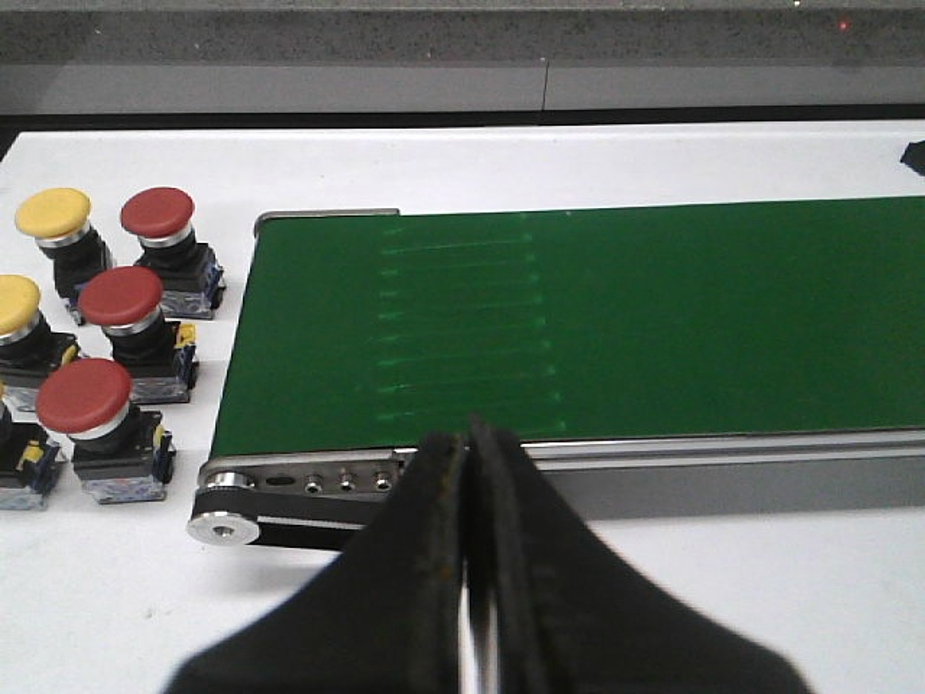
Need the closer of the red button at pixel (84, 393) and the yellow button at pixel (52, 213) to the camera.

The red button

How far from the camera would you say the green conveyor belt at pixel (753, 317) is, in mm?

341 millimetres

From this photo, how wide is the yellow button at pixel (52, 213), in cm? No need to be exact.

4 centimetres

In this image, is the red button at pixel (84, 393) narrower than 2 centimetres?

No

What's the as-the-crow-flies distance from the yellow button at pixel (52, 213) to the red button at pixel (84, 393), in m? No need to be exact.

0.13 metres

